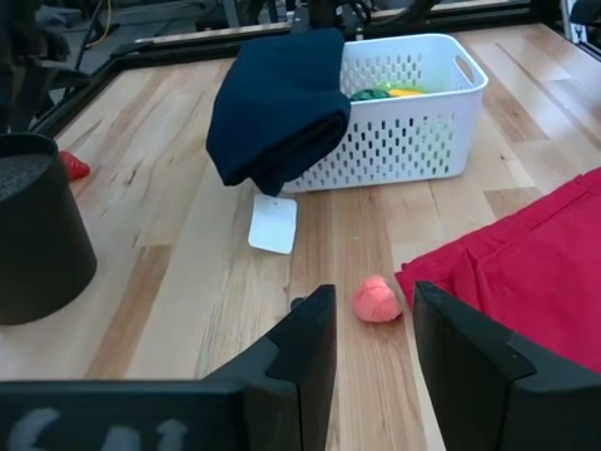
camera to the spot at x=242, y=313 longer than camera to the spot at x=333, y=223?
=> No
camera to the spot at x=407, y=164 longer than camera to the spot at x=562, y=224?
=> Yes
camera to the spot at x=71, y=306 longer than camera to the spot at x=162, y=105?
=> No
